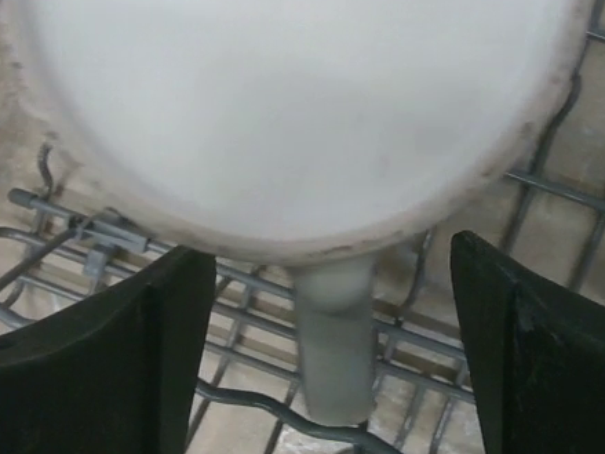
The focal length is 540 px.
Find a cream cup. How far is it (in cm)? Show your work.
Pixel: (287, 28)
Edge pixels: (50, 136), (535, 136)
Size in pixels = 535 - 50 = 485 px
Physical size ≈ 8.1 cm
Distance from the camera = focal length · physical size / size in pixels = 540 · 8.1 / 485 = 9.0 cm
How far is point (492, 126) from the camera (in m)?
0.086
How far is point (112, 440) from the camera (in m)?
0.082
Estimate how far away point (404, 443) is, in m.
0.211
